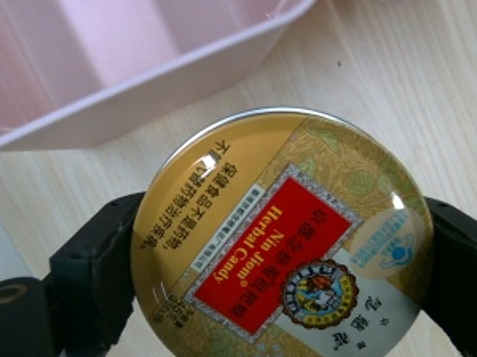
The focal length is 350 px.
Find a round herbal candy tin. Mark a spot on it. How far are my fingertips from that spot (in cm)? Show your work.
Where the fingertips would meet: at (269, 211), depth ≈ 11.2 cm
Round herbal candy tin: at (283, 231), depth ≈ 6.8 cm
Ahead = object depth − fingertip depth = 6.8 − 11.2 = -4.4 cm
Right of the fingertips ≈ -0.1 cm
Down from the fingertips ≈ 0.1 cm
Distance = √(ahead² + right² + down²) = √((-4.4)² + (-0.1)² + 0.1²) = 4.4 cm
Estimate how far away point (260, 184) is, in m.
0.066
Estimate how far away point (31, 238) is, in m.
0.237
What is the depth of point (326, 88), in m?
0.247
